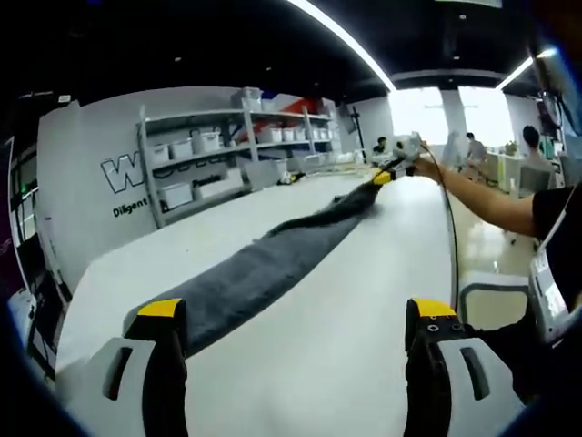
What is the depth value of the spot at (285, 298)? Measure in centimetres. Leave out the unit.
=> 26
Where along the depth axis is the spot at (193, 142), counting from the camera? Measure in centimetres. Leave out the unit.
=> 210
which one closer to camera, the spot at (316, 232) or the spot at (252, 267)?
=> spot at (252, 267)
Does the spot at (215, 300) lie beyond 50 centimeters of the camera? Reply YES or NO.
=> NO
What distance separates the spot at (310, 235) from the camera? Measure in centimetres. Leave out the unit.
=> 43
Checking: how far is the spot at (310, 235) from the spot at (215, 300)? Measure in centimetres. Leave out the unit.
=> 25
